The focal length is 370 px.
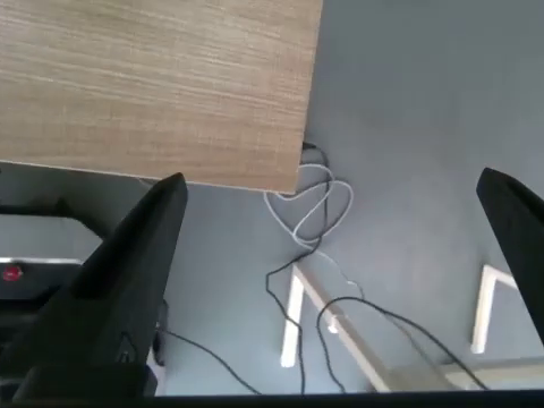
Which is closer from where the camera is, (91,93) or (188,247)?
(91,93)

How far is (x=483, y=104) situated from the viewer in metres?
1.163

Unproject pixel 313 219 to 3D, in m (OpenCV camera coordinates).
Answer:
(0.125, 0.045, 1.092)

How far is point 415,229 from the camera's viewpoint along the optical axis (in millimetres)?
1158

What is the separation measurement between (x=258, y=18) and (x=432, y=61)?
100.1 centimetres

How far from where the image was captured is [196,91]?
0.307 m

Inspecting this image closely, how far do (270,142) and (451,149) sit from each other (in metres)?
1.021

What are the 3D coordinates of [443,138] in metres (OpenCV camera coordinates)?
(0.555, -0.210, 1.149)

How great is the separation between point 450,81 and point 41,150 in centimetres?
117.7

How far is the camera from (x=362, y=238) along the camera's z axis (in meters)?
1.126

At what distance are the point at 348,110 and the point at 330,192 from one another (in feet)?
0.814

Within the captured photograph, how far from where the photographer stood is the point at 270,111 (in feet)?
1.067

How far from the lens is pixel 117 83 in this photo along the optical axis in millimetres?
295

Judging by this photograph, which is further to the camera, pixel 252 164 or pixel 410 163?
pixel 410 163

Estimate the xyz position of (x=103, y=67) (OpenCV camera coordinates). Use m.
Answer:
(-0.127, -0.104, 0.292)

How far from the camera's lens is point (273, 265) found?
43.45 inches

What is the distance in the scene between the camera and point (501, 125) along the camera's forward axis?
3.882ft

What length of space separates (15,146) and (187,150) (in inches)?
4.85

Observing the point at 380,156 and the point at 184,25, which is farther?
the point at 380,156

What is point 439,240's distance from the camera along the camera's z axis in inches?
46.36

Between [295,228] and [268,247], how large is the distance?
0.098 meters
